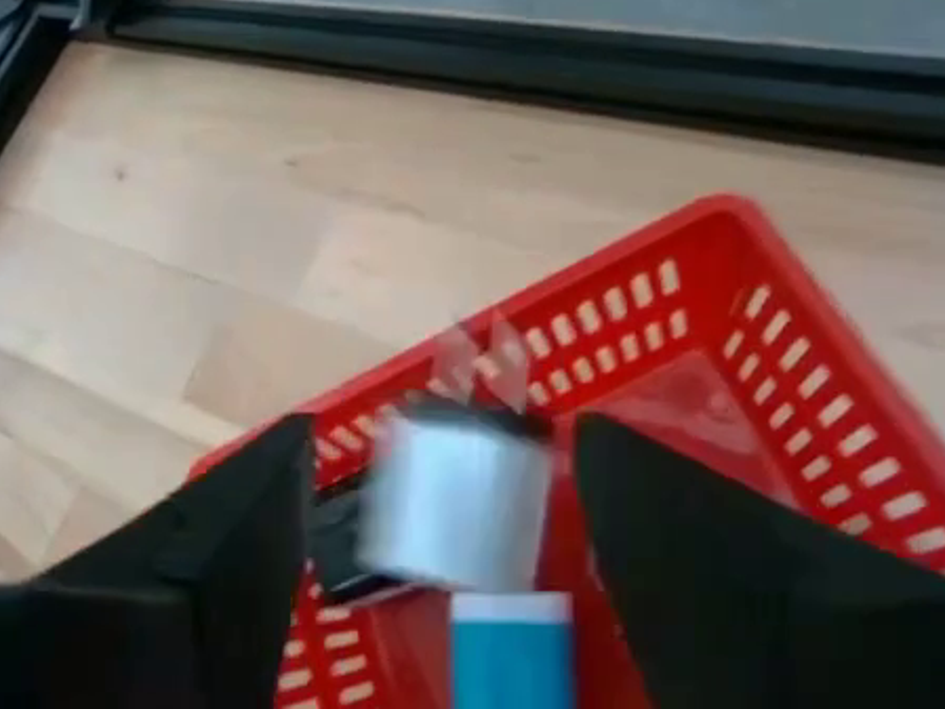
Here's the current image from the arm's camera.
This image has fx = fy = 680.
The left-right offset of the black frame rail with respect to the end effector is 132 mm right.
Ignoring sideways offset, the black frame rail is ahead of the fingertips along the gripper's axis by 98 mm.
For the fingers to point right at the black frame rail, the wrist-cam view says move up.
